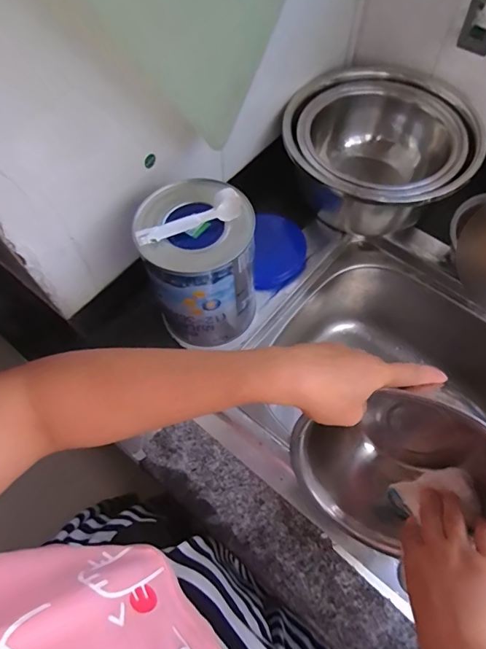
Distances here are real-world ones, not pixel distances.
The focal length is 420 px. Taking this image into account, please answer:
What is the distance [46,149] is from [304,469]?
516mm

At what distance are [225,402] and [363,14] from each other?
2.129 ft

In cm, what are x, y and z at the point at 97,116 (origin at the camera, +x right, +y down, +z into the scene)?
(-18.8, -26.6, 56.2)

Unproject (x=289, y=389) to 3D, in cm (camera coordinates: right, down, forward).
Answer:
(3.5, 5.0, 31.6)

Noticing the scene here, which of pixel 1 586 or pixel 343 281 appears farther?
pixel 343 281

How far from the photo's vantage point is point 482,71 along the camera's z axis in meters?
0.628

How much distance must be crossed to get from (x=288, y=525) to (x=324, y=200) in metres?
0.468

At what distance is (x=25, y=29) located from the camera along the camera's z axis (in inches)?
16.59

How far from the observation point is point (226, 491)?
0.492 meters

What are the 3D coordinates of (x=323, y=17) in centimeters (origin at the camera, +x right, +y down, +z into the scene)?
(10.9, -41.4, 60.3)

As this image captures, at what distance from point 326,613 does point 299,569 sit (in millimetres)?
49

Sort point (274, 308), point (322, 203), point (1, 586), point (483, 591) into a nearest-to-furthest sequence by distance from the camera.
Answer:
1. point (1, 586)
2. point (483, 591)
3. point (274, 308)
4. point (322, 203)

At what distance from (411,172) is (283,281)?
24.8cm

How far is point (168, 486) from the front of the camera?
499mm

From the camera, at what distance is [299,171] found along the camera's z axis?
65.0cm

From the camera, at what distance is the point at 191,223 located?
438mm

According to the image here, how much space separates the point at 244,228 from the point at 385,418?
0.881 feet

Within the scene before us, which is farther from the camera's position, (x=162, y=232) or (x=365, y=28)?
(x=365, y=28)

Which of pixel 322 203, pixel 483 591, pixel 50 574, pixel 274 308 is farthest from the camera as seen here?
pixel 322 203

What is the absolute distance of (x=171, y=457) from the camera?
51.0cm

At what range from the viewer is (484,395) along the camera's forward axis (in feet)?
2.127

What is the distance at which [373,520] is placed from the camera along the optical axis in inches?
18.48

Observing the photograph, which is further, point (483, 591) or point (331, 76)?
point (331, 76)
